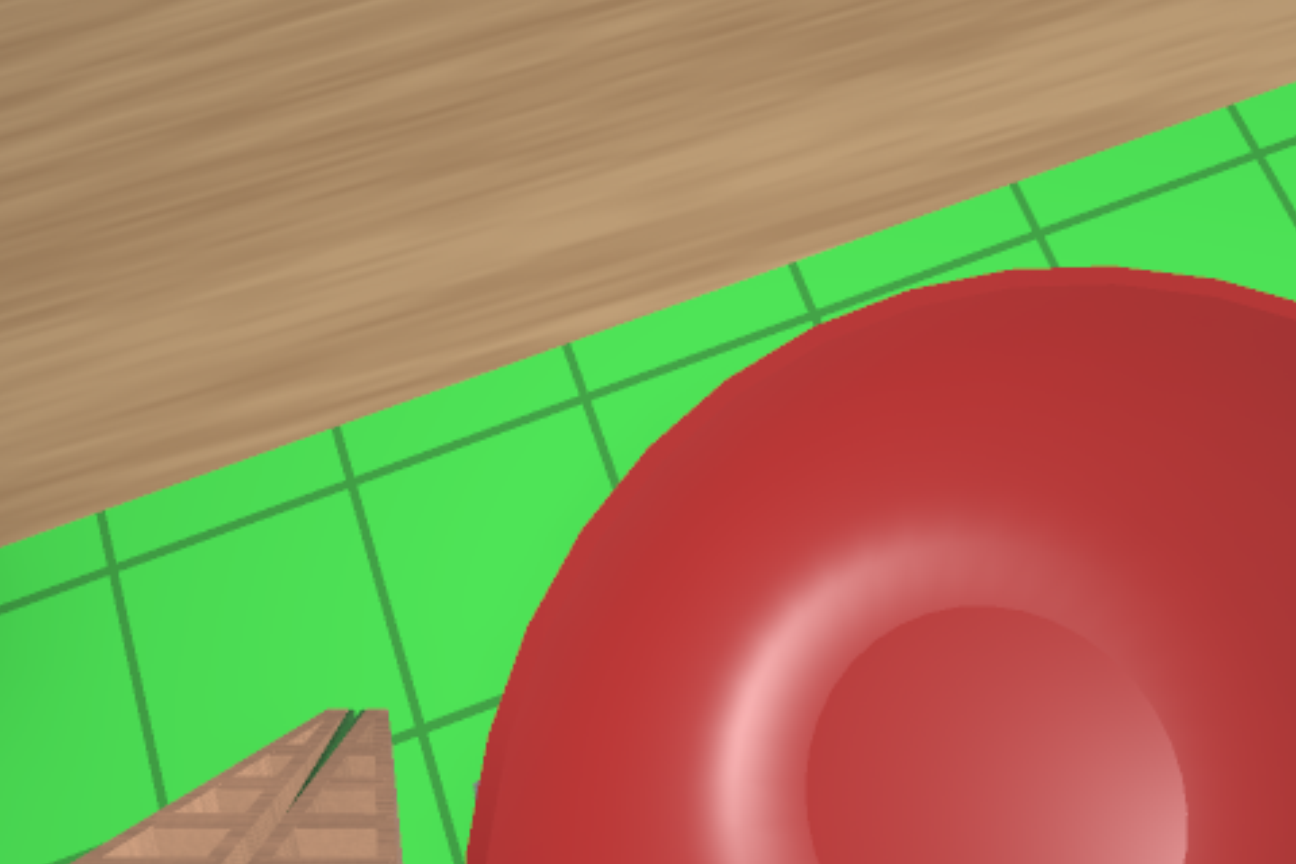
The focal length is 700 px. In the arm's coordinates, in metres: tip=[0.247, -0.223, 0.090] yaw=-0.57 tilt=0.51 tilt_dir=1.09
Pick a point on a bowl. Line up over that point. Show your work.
Bowl: at (957, 649)
Where the gripper would land: (440, 682)
Gap right in the image ≈ 0.110 m
Gap up in the image ≈ 0.009 m
Image right, in the arm's axes = (cos(yaw), sin(yaw)) = (cos(-0.57), sin(-0.57)) = (0.842, -0.540)
Image up, in the arm's axes = (-sin(yaw), cos(yaw)) = (0.540, 0.842)
Move = gap right × image right + gap up × image up = 0.110 × (0.842, -0.540) + 0.009 × (0.540, 0.842) = (0.097, -0.052) m
New position = tip + move = (0.247, -0.223) + (0.097, -0.052) = (0.344, -0.275) m
Distance to move = √(0.097² + (-0.052)²) = 0.110 m
Lined up already (within 0.02 m)? 0.110 ≥ 0.02, so no
